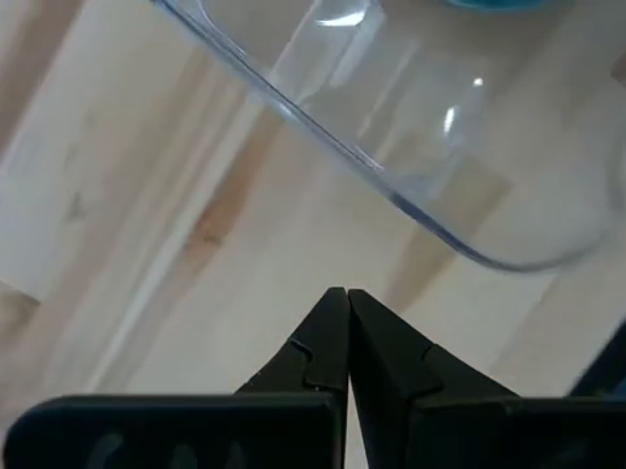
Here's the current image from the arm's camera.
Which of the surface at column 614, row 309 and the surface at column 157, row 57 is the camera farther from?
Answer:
the surface at column 614, row 309
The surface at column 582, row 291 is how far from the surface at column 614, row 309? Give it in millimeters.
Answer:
24 millimetres
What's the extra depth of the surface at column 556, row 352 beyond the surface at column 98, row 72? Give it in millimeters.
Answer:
47 millimetres
